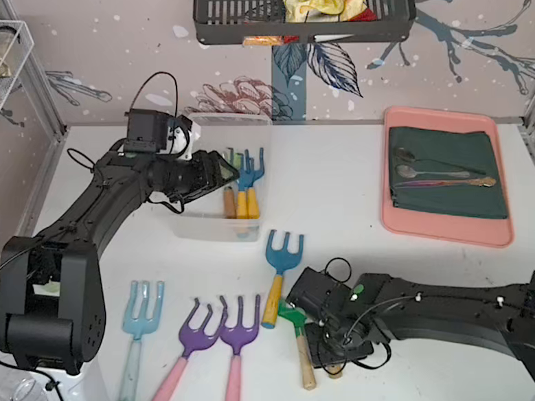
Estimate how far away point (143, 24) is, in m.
1.087
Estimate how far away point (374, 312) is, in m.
0.597
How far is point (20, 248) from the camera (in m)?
0.505
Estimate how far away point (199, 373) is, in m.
0.856
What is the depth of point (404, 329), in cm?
59.5
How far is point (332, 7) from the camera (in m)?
0.883
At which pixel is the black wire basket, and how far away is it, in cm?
(226, 4), 96.2 cm
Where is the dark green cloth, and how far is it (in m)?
(431, 172), 1.131 m
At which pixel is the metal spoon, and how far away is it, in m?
(404, 170), 1.110 m
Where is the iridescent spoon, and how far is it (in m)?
(489, 180), 1.107 m
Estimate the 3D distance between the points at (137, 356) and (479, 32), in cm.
97.8
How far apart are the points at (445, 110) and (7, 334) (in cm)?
108.1
